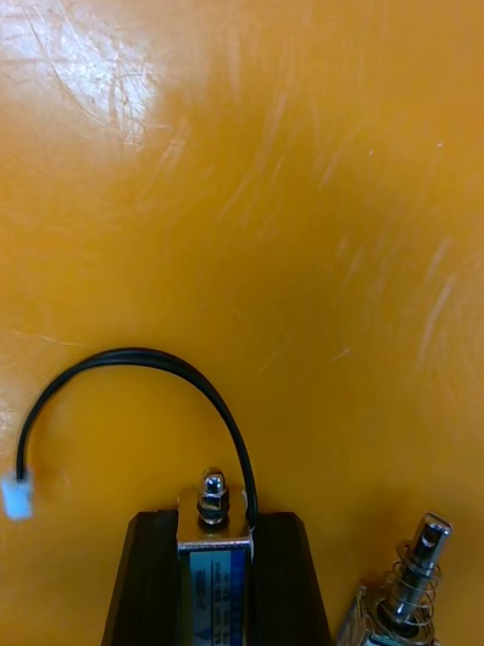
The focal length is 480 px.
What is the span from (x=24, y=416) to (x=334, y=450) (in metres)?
0.06

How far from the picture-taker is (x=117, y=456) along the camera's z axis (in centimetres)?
9.4

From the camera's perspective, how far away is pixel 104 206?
0.261 feet

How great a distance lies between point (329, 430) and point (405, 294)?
1.17 inches

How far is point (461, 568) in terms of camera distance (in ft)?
0.35

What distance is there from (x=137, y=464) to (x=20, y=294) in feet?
0.13

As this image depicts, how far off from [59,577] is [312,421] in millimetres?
64

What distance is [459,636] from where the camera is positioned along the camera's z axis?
11.2 centimetres

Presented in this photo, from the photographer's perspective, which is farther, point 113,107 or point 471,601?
point 471,601

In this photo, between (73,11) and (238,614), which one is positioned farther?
(238,614)

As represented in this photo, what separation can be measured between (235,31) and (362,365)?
0.06 meters

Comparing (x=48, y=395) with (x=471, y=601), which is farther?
(x=471, y=601)

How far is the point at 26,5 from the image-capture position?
0.229ft

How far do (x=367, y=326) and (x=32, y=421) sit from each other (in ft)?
0.21

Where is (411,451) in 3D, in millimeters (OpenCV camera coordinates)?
(33, 25, 97)

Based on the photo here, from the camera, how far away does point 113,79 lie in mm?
74

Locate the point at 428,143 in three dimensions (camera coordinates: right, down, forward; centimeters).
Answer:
(3.1, -3.0, 8.0)

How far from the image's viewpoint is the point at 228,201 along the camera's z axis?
0.08 metres

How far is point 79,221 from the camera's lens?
0.262 feet

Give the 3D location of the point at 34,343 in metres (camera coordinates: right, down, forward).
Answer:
(-0.038, 0.004, 0.086)

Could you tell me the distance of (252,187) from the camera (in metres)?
0.08
